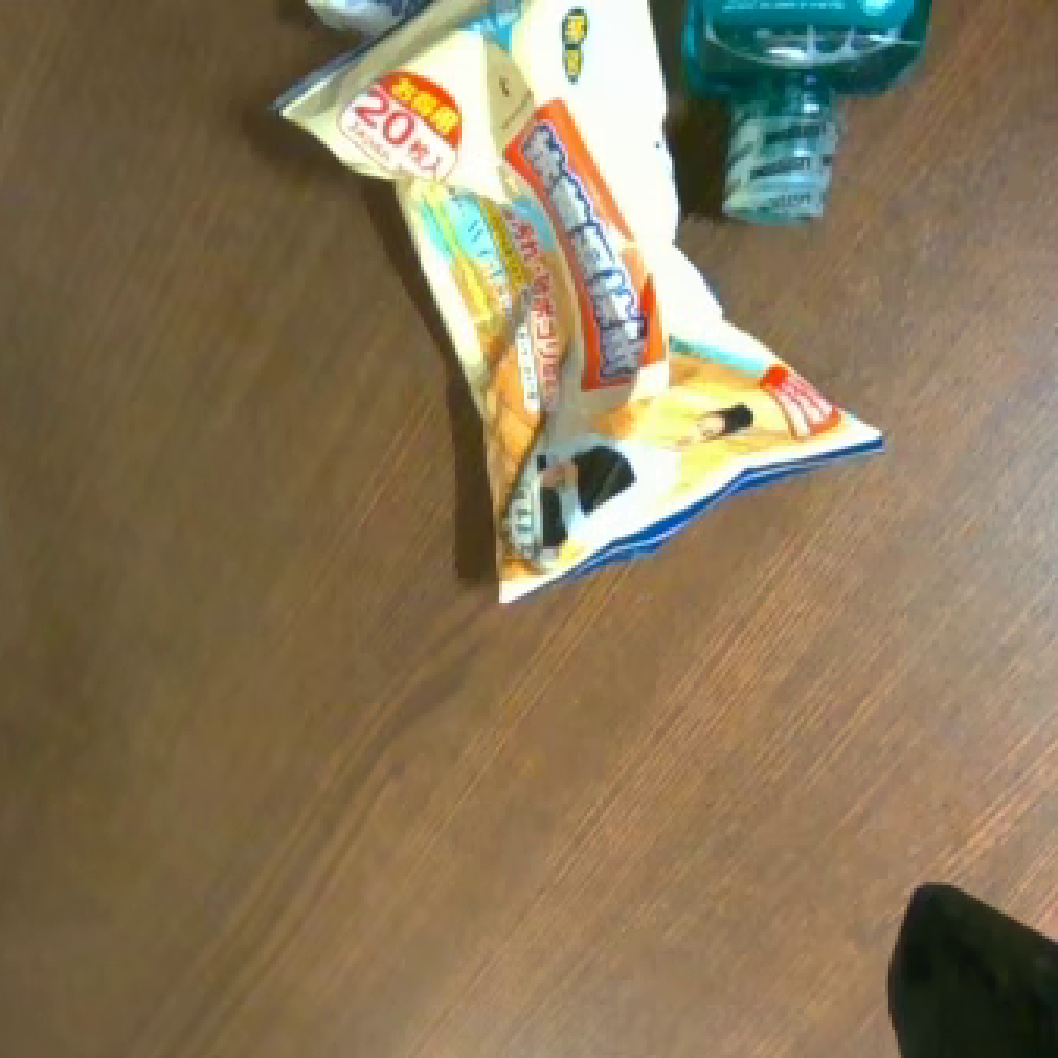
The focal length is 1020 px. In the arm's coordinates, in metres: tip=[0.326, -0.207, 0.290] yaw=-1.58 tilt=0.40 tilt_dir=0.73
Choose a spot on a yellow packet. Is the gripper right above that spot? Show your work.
Yellow packet: at (491, 108)
Spot straight below the gripper: (611, 569)
Gap right in the image ≈ -0.038 m
Gap up in the image ≈ 0.142 m
Image right, in the arm's axes = (cos(yaw), sin(yaw)) = (cos(-1.58), sin(-1.58)) = (-0.009, -1.000)
Image up, in the arm's axes = (-sin(yaw), cos(yaw)) = (1.000, -0.009)
Move = gap right * image right + gap up * image up = -0.038 * (-0.009, -1.000) + 0.142 * (1.000, -0.009) = (0.142, 0.037) m
Goal = tip + move = (0.326, -0.207) + (0.142, 0.037) = (0.468, -0.170) m
Distance to move = sqrt(0.142^2 + 0.037^2) = 0.147 m
Lined up (within 0.02 m)? 0.147 >= 0.02, so no
